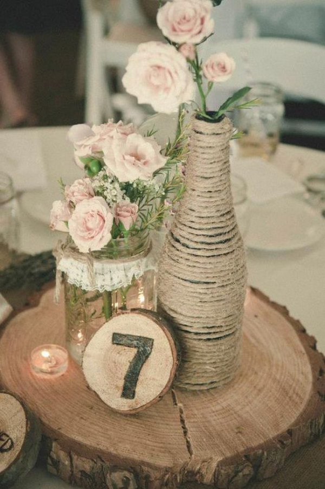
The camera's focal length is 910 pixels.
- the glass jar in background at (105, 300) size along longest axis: 14.3 centimetres.
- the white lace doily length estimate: 9.8 centimetres.
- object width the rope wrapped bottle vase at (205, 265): 8.3 centimetres.
